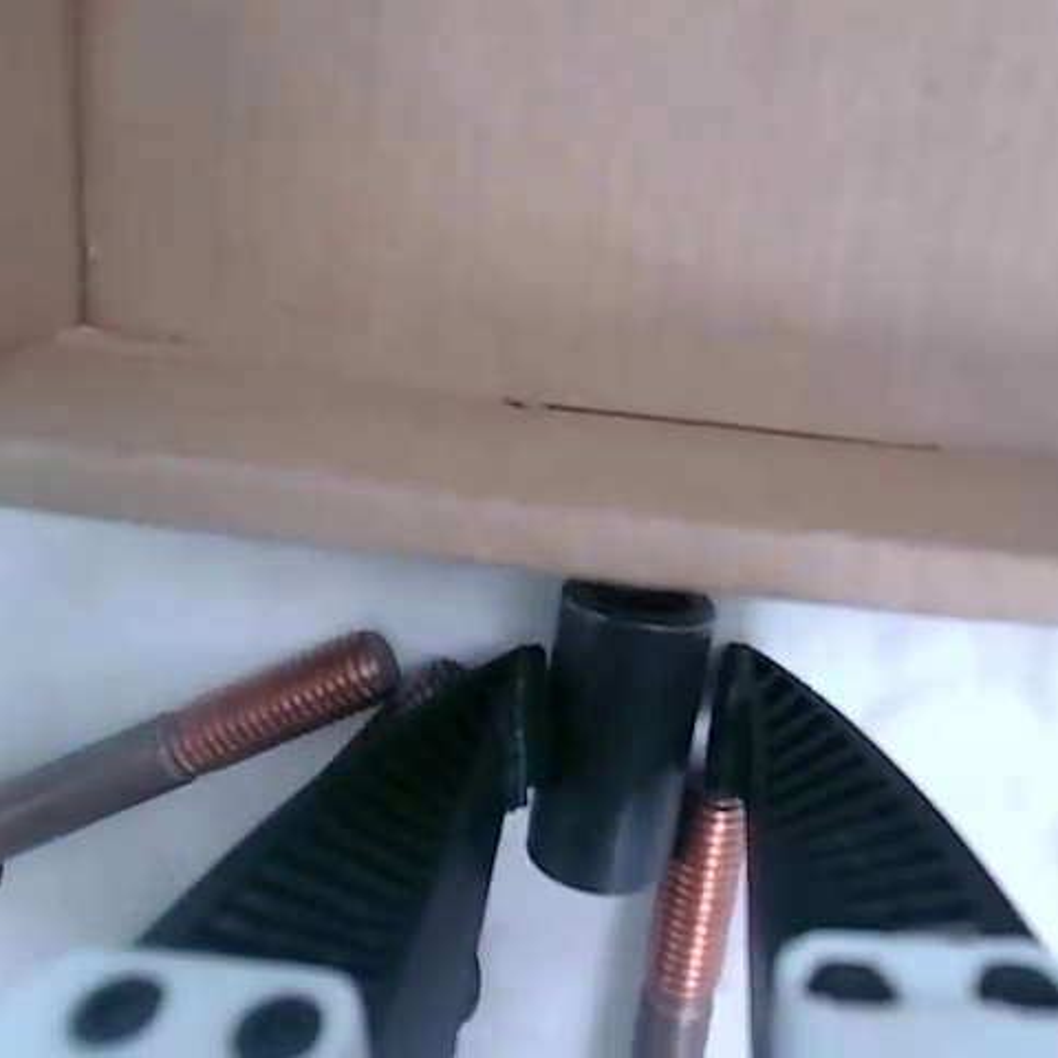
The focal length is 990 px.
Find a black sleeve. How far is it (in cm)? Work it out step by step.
Location: (620, 739)
Endpoints: (547, 730), (689, 750)
Size in the image = √((689 - 547)² + (750 - 730)²) = 143 px
Real size ≈ 1.7 cm
Depth = focal length × real size / size in the image = 990 × 1.7 / 143 = 11.8 cm
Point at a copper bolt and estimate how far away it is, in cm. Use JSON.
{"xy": [691, 913], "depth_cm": 12.4}
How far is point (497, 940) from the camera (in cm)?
13.3
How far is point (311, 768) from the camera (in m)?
0.129
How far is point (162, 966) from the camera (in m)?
0.076
